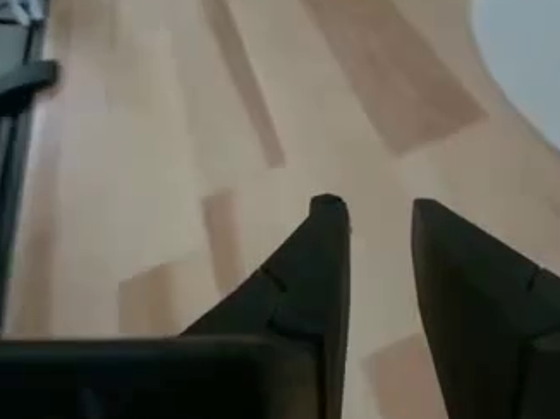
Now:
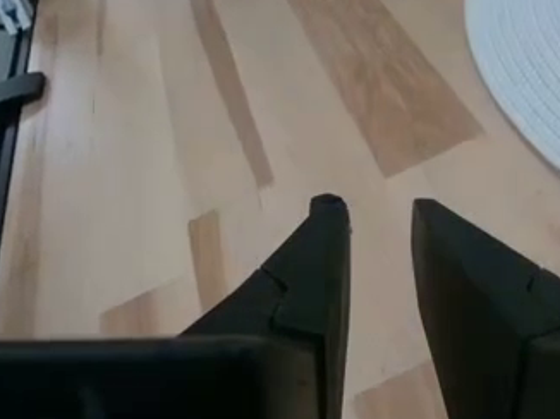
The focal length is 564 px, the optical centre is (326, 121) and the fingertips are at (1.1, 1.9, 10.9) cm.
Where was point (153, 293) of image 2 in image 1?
[169, 265]
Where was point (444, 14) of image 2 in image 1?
[448, 10]
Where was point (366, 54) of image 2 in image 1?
[375, 44]
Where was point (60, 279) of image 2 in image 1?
[78, 252]
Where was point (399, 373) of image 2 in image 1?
[409, 335]
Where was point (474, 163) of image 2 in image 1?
[480, 144]
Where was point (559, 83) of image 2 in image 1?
out of view
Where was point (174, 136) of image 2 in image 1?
[186, 120]
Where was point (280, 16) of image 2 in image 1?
[291, 9]
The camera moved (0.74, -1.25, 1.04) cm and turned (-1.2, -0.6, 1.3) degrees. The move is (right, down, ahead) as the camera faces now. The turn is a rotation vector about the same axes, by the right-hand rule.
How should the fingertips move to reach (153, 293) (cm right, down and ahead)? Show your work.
Same point in image 1: (169, 265)
Lens distortion: small
Without the rotation = (169, 265) rotated by (1.2, 0.6, -1.3) degrees = (179, 256)
Shift in y = 256 - 293 = -37 px
Pixels from centre = 256 - 121 = 135 px
Depth = (focal length · move down - pixels from centre · move ahead) / shift = (564 · (-1.25) - 135 · 1.04) / (-37) = (-705 - 140.4) / (-37) = -845.4 / (-37) = 22.8 cm
Right of the camera = (x - centre x) · depth / focal length = (153 - 326) · 22.8 / 564 = -7.0 cm
Down from the camera = (y - centre y) · depth / focal length = (293 - 121) · 22.8 / 564 = 7.0 cm
Offset = (right, down, depth) - fingertips = (-7.0, 7.0, 22.8) - (1.1, 1.9, 10.9) = (-8.1, 5.1, 11.9) cm
Between the fingers? no
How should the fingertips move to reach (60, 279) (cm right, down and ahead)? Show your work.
Same point in image 1: (78, 252)
Lens distortion: small
Without the rotation = (78, 252) rotated by (1.2, 0.6, -1.3) degrees = (89, 245)
Shift in y = 245 - 279 = -34 px
Pixels from centre = 245 - 121 = 124 px
Depth = (focal length · move down - pixels from centre · move ahead) / shift = (564 · (-1.25) - 124 · 1.04) / (-34) = (-705 - 128.96) / (-34) = -833.96 / (-34) = 24.5 cm
Right of the camera = (x - centre x) · depth / focal length = (60 - 326) · 24.5 / 564 = -11.6 cm
Down from the camera = (y - centre y) · depth / focal length = (279 - 121) · 24.5 / 564 = 6.9 cm
Offset = (right, down, depth) - fingertips = (-11.6, 6.9, 24.5) - (1.1, 1.9, 10.9) = (-12.7, 5.0, 13.6) cm
Between the fingers? no
